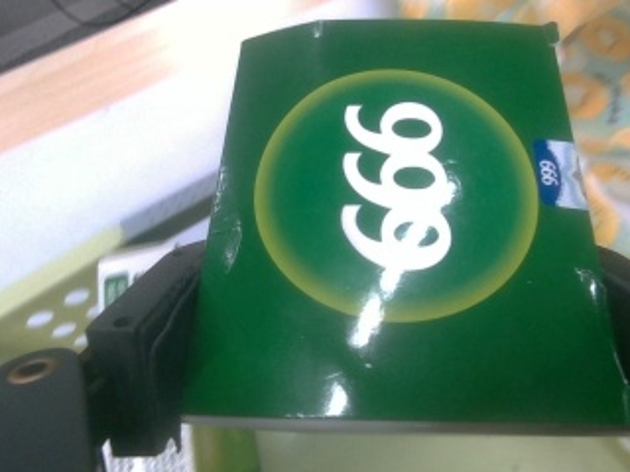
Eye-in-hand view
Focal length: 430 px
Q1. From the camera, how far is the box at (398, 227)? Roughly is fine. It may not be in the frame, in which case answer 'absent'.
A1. From the lens, the box at (398, 227) is about 0.07 m away.

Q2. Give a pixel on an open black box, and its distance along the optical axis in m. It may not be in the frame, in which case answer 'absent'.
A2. absent

